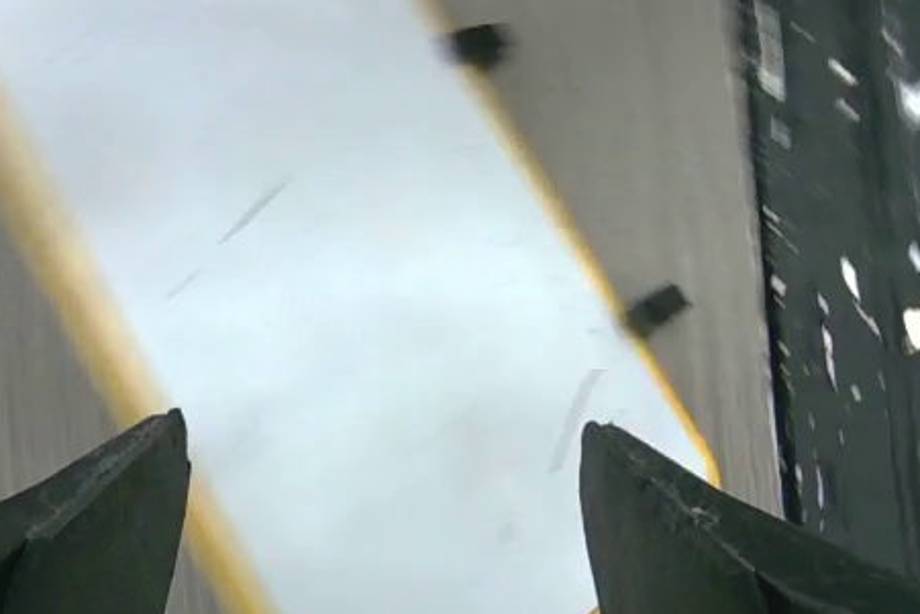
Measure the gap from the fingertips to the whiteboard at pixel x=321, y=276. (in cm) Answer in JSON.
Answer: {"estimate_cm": 16.9}
